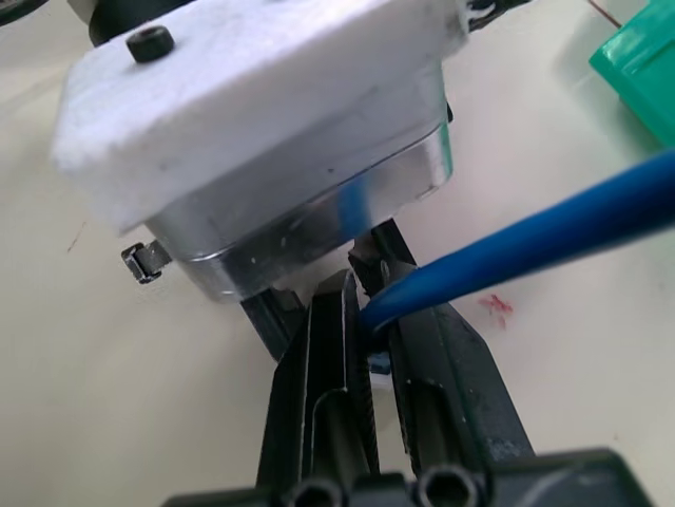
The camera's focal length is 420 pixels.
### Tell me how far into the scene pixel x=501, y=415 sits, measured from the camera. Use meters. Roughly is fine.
Somewhere near 0.06 meters.

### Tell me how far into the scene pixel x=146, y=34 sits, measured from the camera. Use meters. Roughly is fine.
Somewhere near 0.06 meters.

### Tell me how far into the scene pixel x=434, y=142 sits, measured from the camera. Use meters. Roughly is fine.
Somewhere near 0.07 meters.

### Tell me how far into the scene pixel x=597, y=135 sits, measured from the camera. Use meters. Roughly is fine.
Somewhere near 0.18 meters.

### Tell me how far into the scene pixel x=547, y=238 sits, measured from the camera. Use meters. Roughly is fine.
Somewhere near 0.05 meters.

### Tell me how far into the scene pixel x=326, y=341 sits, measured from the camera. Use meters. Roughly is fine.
Somewhere near 0.07 meters.

